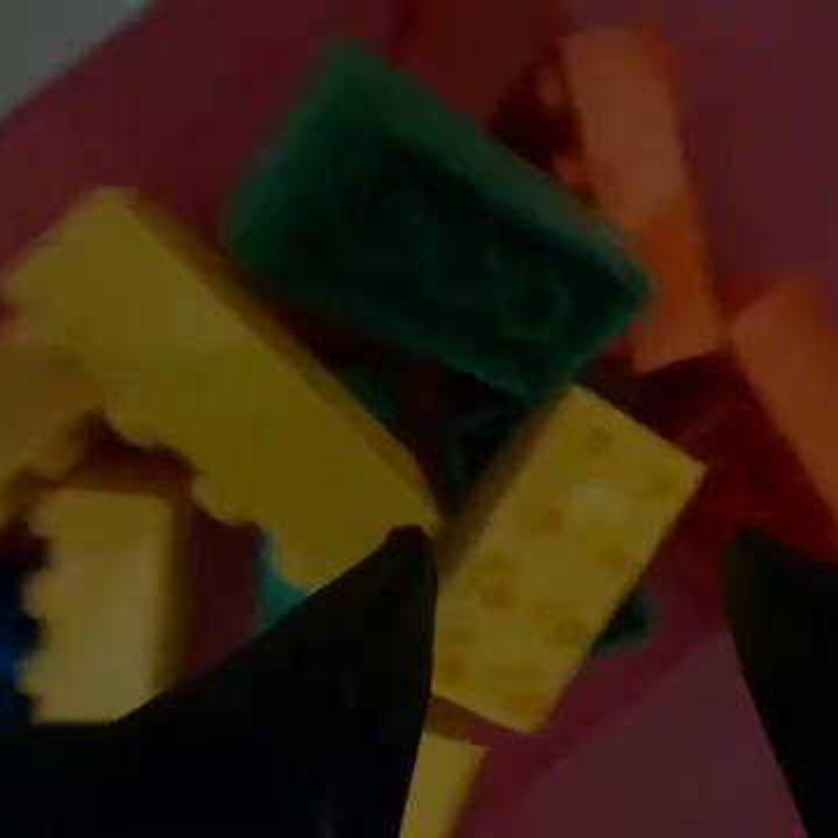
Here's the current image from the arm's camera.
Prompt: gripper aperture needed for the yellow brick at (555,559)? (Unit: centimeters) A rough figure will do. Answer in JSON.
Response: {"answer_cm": 3}

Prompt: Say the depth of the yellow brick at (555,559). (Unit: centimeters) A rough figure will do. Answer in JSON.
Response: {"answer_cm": 14}

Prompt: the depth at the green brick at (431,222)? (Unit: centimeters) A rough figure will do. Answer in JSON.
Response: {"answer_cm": 11}

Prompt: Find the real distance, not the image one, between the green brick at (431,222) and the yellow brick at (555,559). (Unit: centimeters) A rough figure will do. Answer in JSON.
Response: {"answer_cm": 7}

